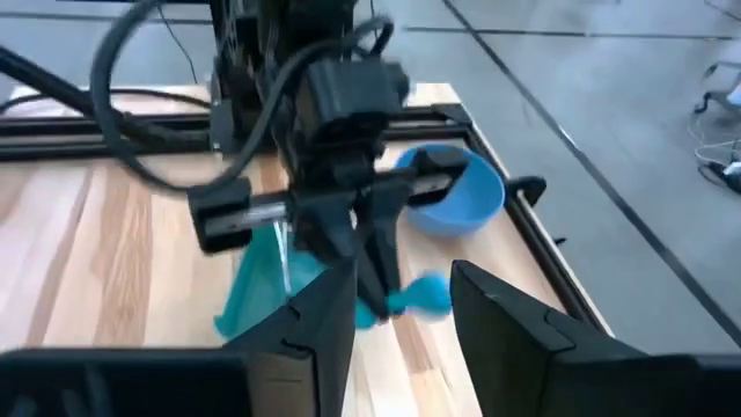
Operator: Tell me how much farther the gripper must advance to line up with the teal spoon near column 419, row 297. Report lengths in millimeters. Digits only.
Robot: 83
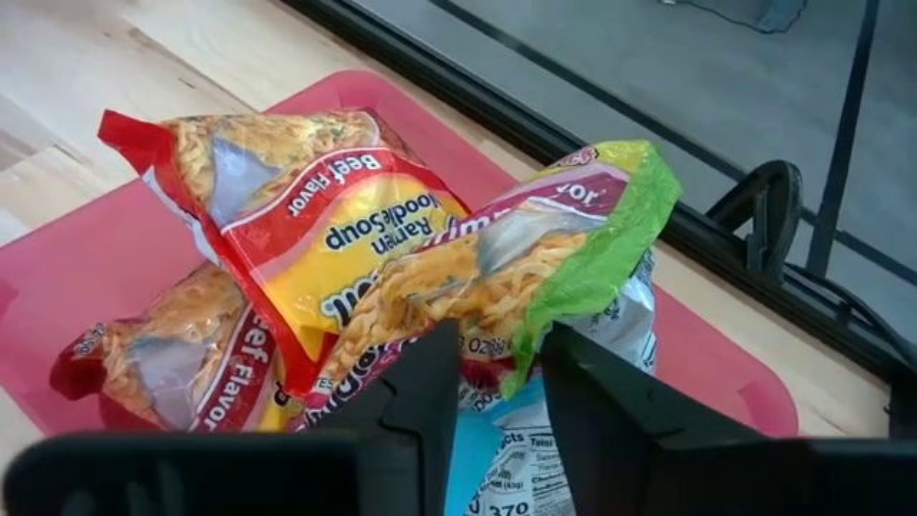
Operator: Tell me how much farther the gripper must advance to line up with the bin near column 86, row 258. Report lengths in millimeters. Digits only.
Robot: 65
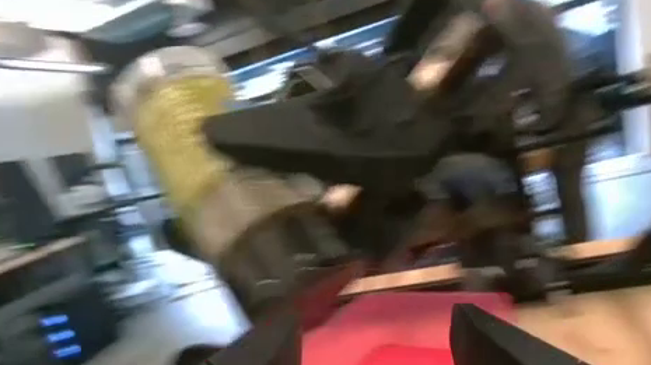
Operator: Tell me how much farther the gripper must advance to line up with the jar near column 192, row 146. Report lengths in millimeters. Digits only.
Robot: 44
